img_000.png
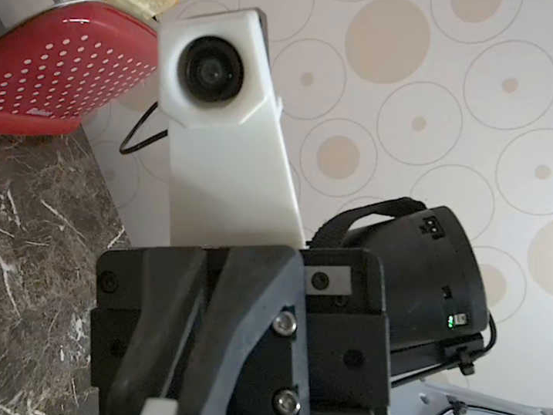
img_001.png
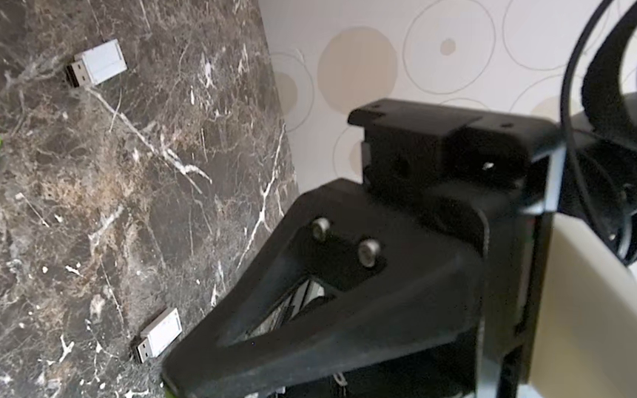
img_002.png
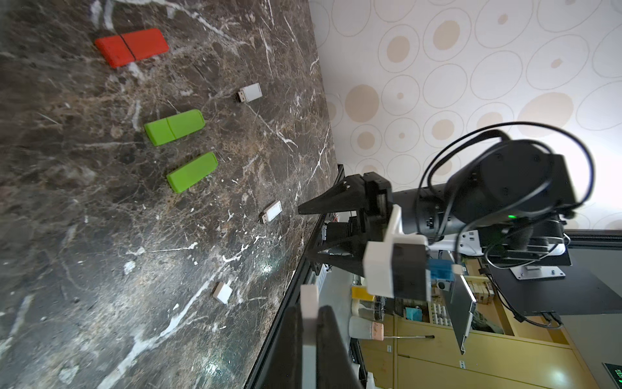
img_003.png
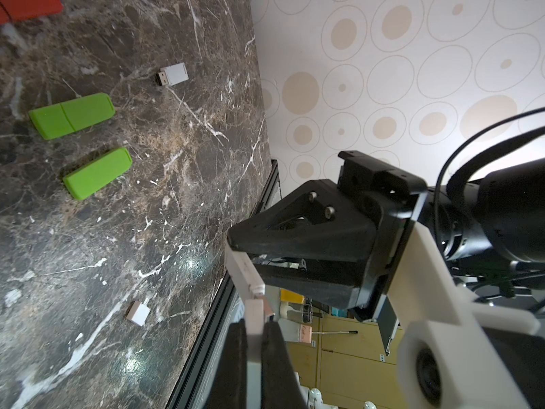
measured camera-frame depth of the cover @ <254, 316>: 9.2 cm
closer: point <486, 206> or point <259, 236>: point <259, 236>
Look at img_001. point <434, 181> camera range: 14.9 cm
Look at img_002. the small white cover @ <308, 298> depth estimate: 9.3 cm
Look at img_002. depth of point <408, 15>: 55.1 cm
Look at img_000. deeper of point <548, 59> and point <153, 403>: point <548, 59>
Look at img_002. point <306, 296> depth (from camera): 9.4 cm
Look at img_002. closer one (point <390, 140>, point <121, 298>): point <121, 298>
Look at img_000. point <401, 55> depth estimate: 74.0 cm
